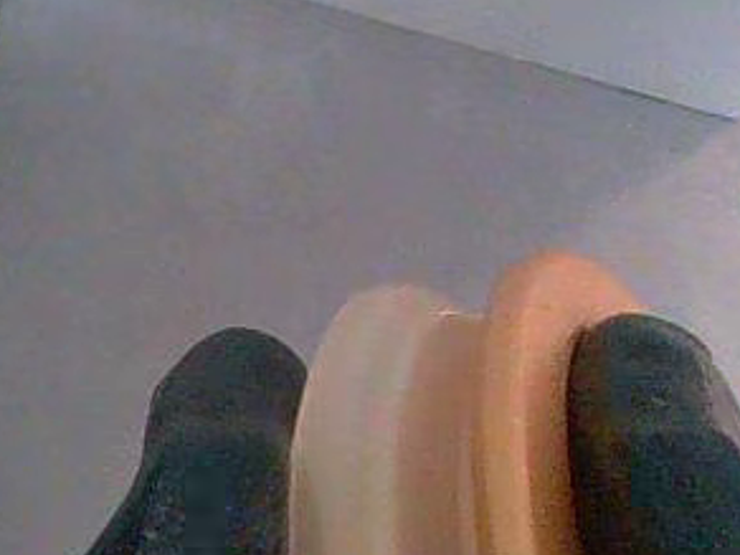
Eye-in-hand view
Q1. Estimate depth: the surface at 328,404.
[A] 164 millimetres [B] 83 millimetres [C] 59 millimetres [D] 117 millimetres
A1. B

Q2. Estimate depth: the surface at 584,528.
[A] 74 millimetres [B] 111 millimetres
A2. A

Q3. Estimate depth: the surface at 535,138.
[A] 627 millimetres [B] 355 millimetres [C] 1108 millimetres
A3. A

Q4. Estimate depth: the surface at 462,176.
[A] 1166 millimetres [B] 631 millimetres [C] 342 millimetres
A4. B

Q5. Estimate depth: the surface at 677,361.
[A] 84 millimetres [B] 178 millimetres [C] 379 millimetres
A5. A

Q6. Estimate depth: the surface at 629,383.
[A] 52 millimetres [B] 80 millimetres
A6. B

